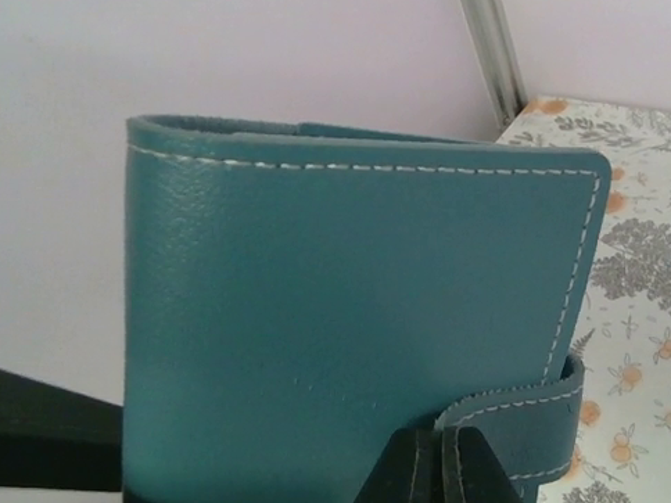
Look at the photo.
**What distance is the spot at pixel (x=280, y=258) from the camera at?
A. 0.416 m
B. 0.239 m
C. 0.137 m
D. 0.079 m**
D.

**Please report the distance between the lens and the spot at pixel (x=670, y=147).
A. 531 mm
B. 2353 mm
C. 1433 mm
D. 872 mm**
A.

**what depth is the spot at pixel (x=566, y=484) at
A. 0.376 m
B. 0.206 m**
A.

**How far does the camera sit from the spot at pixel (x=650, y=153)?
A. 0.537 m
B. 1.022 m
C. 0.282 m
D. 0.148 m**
A.

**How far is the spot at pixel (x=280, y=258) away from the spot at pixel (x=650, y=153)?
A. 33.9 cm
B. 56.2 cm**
B.

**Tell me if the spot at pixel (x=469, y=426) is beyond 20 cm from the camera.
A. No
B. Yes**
A.

